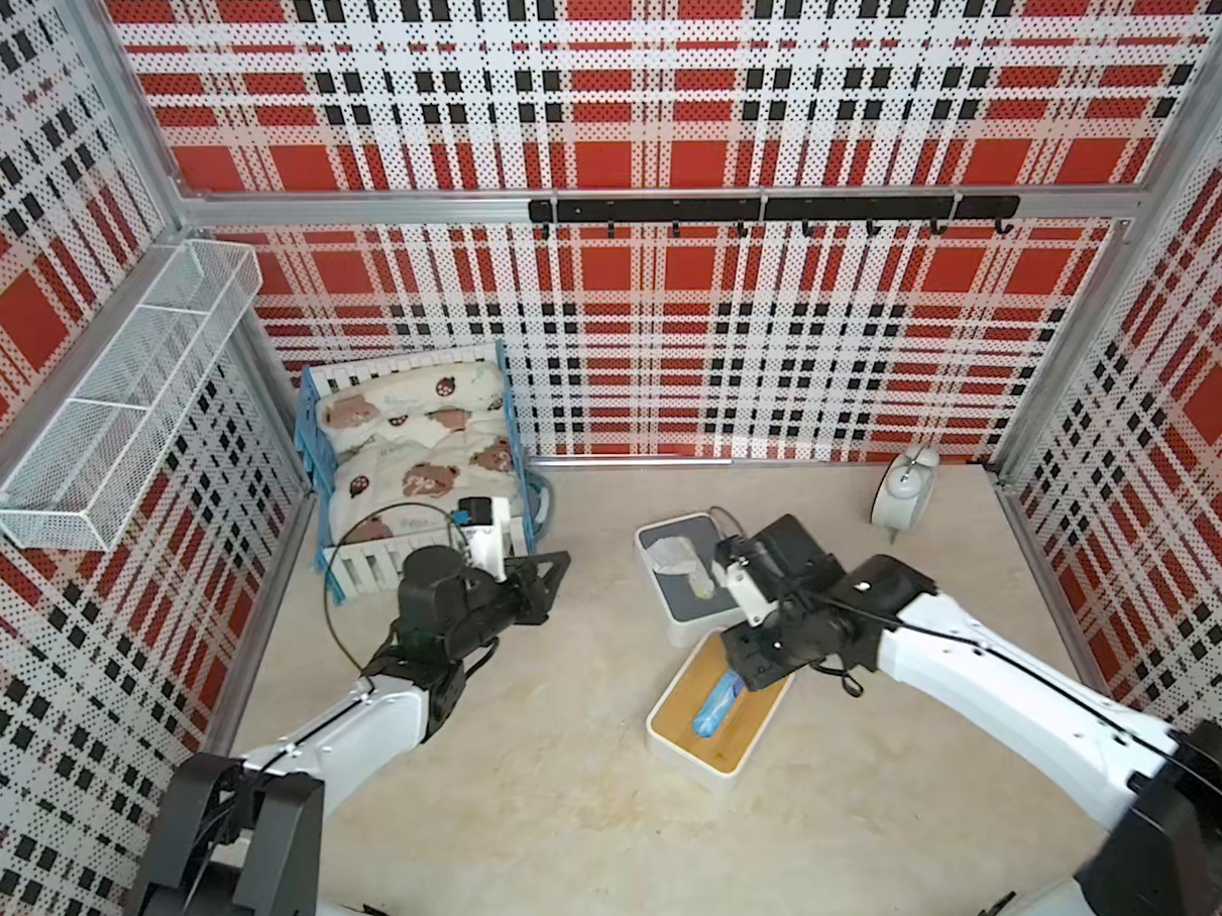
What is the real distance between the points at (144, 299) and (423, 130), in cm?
36.5
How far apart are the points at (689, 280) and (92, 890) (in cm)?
100.8
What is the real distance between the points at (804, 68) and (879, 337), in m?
0.407
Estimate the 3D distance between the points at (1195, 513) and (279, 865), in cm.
99.7
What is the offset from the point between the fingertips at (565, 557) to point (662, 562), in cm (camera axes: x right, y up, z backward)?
12.0, -1.1, -15.0
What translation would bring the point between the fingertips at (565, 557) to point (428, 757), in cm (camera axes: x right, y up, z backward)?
-17.5, -24.9, -5.6
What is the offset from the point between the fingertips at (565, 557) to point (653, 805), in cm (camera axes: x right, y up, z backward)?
10.3, -30.0, -2.9
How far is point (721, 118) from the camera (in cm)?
85.5
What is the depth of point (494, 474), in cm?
110.2
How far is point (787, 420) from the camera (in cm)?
123.7
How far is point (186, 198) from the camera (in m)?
0.892
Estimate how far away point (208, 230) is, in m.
0.939
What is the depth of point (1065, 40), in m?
0.795
